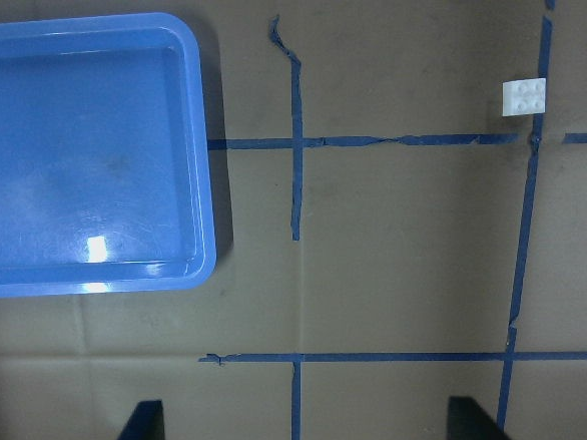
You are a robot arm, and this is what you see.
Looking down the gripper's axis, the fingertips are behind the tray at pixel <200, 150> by 29.9cm.
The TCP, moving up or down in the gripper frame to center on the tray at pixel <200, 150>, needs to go 11.1cm up.
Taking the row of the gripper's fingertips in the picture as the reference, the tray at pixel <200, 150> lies above it.
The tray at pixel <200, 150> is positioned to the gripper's left.
